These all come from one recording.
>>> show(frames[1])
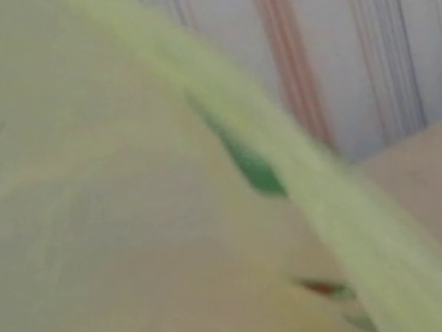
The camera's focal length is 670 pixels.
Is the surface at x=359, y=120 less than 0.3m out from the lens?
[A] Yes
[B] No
[B] No

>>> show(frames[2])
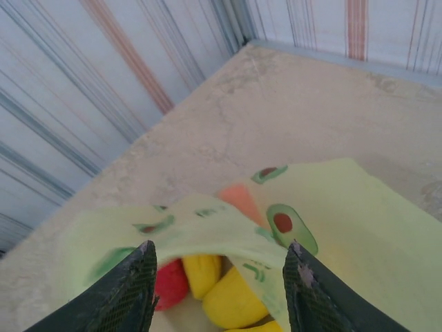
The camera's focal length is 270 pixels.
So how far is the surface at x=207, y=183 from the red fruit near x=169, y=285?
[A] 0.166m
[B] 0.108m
[A] 0.166m

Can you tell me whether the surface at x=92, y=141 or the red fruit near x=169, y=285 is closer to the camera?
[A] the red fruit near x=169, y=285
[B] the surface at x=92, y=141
[A] the red fruit near x=169, y=285

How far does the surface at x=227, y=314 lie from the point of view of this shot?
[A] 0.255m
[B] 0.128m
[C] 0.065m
[A] 0.255m

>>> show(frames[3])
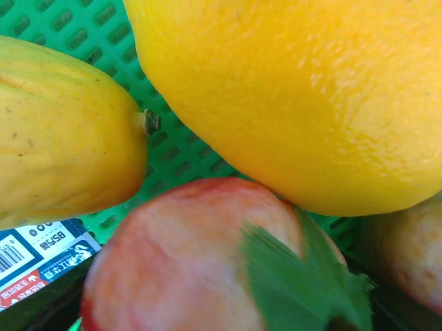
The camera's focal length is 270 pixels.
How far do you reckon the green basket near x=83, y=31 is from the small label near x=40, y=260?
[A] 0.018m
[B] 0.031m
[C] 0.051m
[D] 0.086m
[D] 0.086m

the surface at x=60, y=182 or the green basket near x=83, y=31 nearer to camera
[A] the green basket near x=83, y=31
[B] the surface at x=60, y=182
[B] the surface at x=60, y=182

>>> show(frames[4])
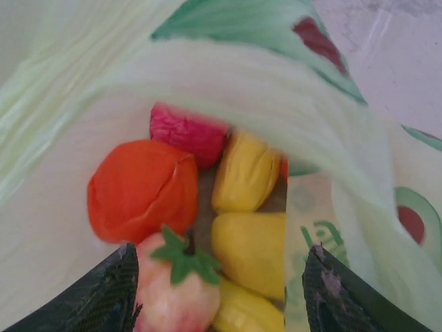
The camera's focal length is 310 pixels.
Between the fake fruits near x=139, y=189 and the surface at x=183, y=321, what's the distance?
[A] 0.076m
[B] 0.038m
[A] 0.076m

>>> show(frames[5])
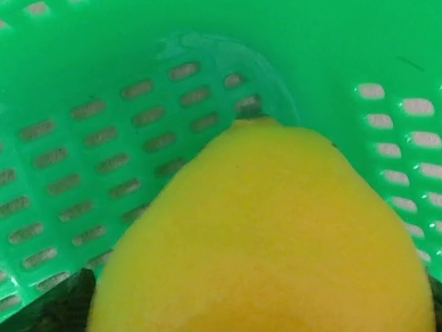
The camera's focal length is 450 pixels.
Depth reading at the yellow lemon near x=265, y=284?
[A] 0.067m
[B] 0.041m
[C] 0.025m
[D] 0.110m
[A] 0.067m

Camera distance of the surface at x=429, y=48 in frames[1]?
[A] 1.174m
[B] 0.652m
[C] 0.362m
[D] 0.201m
[B] 0.652m

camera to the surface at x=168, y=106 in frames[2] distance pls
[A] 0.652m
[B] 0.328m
[A] 0.652m

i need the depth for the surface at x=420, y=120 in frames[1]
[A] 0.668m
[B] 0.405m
[A] 0.668m

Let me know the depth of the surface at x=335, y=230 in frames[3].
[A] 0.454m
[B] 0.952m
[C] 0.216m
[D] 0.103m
[D] 0.103m

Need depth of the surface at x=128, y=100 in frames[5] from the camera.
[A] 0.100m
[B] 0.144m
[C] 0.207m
[A] 0.100m

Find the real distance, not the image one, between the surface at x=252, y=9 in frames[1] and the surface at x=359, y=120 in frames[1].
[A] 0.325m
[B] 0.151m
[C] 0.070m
[B] 0.151m

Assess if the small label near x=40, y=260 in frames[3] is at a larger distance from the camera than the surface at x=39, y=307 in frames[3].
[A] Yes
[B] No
[A] Yes

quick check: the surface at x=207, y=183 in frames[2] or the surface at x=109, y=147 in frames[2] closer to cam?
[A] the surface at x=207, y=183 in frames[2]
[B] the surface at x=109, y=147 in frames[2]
[A] the surface at x=207, y=183 in frames[2]

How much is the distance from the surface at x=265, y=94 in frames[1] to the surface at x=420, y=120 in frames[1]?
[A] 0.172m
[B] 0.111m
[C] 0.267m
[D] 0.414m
[A] 0.172m

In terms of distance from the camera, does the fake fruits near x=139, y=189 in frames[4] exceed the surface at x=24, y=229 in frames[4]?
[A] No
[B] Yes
[A] No

